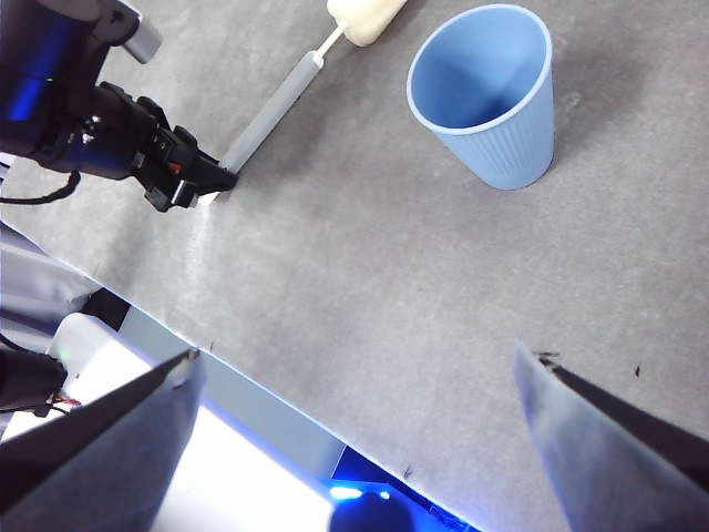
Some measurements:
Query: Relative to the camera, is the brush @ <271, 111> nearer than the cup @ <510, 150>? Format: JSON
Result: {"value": false}
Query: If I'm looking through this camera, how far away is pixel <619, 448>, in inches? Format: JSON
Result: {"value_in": 3.6}
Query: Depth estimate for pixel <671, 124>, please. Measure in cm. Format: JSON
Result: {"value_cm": 32.5}
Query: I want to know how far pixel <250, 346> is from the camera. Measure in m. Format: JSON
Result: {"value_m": 0.443}
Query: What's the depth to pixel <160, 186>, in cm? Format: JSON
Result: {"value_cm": 43.7}
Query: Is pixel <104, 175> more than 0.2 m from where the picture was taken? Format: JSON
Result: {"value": true}
